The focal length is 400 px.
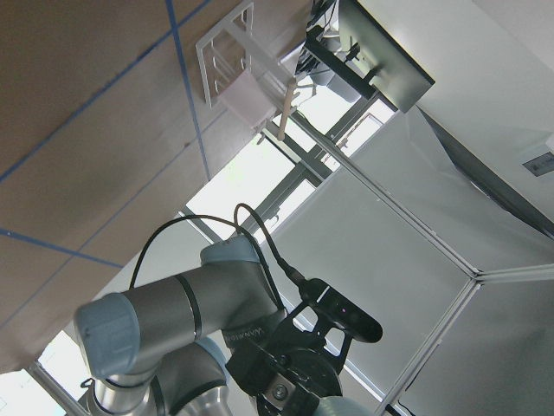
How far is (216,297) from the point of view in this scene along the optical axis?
1.549ft

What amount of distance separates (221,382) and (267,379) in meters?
0.216

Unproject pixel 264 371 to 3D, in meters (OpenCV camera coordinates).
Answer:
(-0.013, 0.158, 0.396)

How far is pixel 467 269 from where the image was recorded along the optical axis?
1.411 m

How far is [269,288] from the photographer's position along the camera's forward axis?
20.44 inches

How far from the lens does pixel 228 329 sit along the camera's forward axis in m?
0.485

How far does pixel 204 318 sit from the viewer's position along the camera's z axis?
0.461 metres

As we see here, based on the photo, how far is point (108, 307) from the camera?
16.72 inches

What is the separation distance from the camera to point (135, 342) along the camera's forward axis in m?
0.418

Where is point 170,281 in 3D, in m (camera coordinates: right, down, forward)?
(-0.126, 0.084, 0.477)

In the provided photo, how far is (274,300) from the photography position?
510mm

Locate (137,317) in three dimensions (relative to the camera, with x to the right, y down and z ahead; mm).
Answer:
(-149, 114, 427)

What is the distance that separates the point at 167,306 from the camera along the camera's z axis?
44.7 centimetres

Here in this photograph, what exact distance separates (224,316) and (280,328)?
7.2cm
